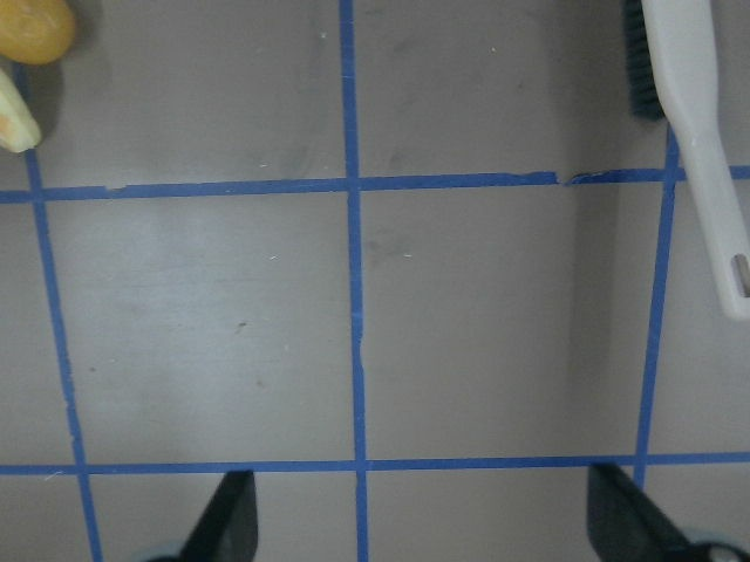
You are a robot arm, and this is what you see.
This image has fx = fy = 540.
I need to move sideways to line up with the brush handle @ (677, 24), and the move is 17.1 cm right.
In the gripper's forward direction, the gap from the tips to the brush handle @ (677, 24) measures 19.6 cm.
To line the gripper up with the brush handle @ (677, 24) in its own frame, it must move 19.8 cm up.
